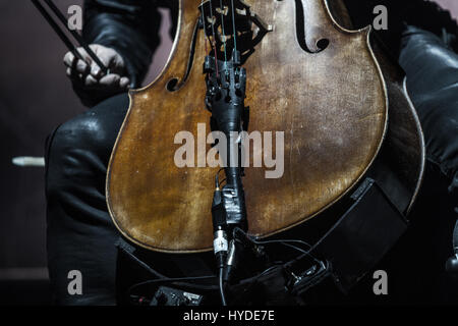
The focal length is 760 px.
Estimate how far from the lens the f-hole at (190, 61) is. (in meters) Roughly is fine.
1.2 metres or so.
